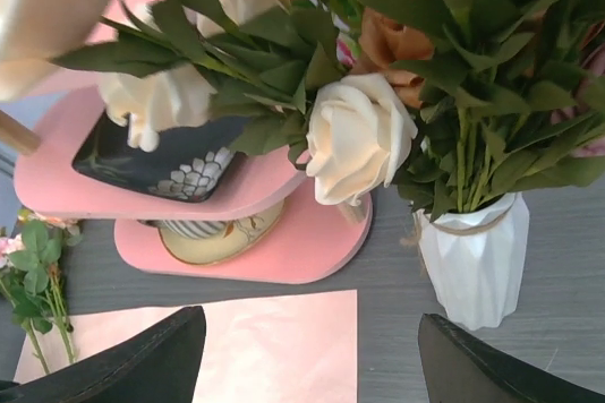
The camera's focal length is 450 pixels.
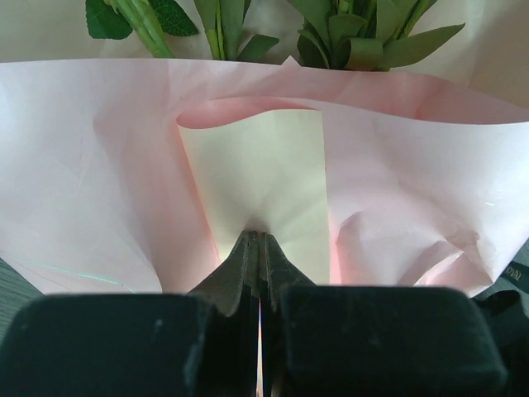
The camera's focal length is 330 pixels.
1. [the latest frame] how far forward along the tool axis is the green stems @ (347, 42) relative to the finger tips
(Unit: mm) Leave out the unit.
31
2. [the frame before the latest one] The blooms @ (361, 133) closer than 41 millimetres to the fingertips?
no
